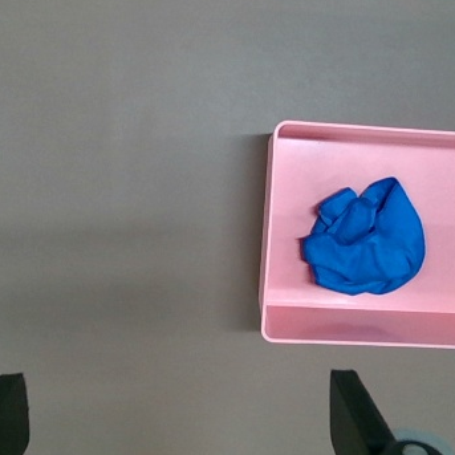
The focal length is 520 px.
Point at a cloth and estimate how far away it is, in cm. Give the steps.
Pixel: (364, 246)
Edges: (304, 256), (421, 226)
Size in pixels = √((421 − 304)² + (256 − 226)²) = 121 px
True size ≈ 15.1 cm
Depth = focal length × true size / size in pixels = 520 × 15.1 / 121 = 64.9 cm
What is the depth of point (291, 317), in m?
0.63
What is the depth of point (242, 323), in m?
0.67
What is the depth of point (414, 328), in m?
0.62
